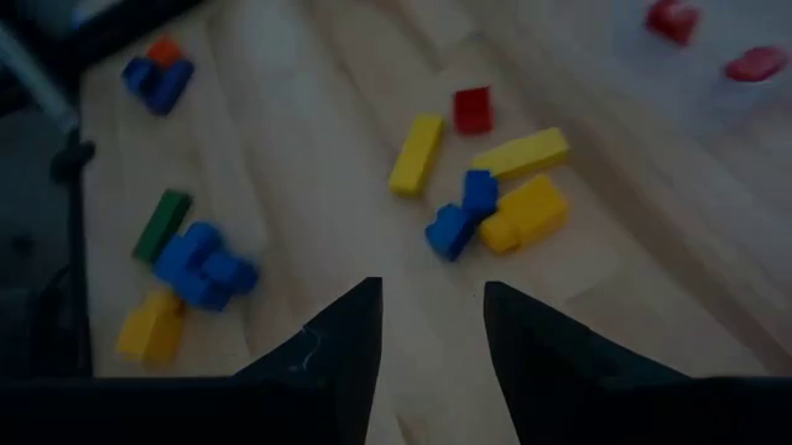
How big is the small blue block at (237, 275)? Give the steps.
Real span ≈ 4.3 cm
Edge pixels: (208, 258), (254, 285)
Span in the image = √((254 - 208)² + (285 - 258)²) = 53 px
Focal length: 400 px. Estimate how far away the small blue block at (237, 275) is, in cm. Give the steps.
Distance from the camera = focal length × real span / span in the image = 400 × 4.3 / 53 = 32.5 cm
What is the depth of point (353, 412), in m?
0.072
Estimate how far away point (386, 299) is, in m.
0.312
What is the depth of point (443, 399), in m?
0.272
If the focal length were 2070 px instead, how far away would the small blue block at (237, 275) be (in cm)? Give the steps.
Distance from the camera = focal length × real span / span in the image = 2070 × 4.3 / 53 = 167.9 cm
